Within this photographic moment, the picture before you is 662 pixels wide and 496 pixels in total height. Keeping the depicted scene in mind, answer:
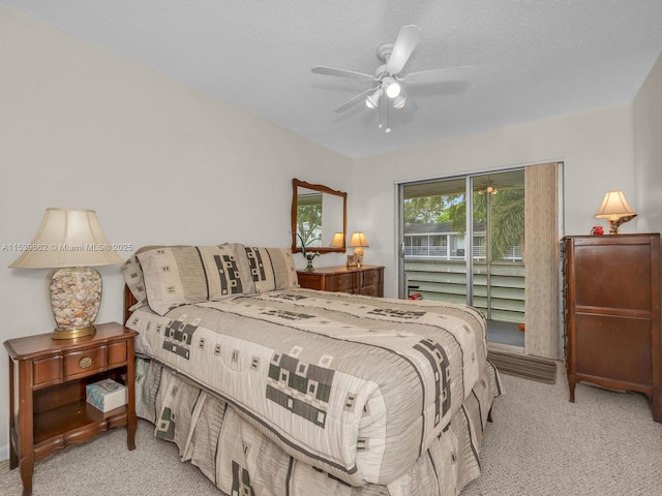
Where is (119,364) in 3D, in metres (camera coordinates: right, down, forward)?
(-1.17, 0.65, 1.73)

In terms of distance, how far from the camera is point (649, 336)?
219 cm

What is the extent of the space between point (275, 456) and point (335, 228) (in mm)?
3254

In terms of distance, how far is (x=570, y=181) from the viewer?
3180 mm

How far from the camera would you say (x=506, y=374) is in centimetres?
288

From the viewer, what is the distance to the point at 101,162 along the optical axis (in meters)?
2.13

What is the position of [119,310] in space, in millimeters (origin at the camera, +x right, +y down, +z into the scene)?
(-1491, 441, 2201)

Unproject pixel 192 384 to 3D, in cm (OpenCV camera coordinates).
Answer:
(-73, 72, 165)

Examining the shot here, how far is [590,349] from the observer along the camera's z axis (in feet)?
7.78

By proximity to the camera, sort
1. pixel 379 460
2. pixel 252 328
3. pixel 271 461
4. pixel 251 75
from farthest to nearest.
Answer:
pixel 251 75, pixel 252 328, pixel 271 461, pixel 379 460

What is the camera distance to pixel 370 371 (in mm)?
1024

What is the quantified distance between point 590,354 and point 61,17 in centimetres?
422

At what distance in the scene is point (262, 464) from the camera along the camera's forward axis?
1.30 m

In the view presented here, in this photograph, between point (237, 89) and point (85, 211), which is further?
point (237, 89)

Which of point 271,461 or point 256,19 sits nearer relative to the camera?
point 271,461

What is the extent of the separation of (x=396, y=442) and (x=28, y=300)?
2.16m

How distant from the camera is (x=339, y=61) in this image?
7.44ft

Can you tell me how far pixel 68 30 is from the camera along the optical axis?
6.47ft

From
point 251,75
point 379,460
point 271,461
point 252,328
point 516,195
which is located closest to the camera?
point 379,460

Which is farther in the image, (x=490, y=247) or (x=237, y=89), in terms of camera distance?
(x=490, y=247)

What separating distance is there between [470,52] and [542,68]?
67 centimetres

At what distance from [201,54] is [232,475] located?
2.57 meters

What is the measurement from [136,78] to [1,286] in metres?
1.63
